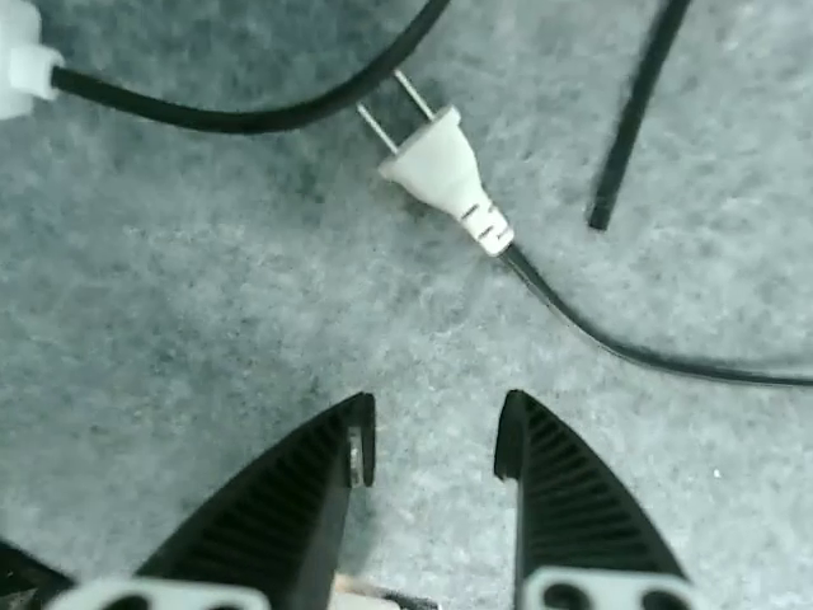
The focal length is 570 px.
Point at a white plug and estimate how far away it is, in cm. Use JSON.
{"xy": [433, 164], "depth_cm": 14.7}
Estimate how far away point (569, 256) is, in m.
0.162
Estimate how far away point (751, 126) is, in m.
0.152
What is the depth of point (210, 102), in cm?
14.7
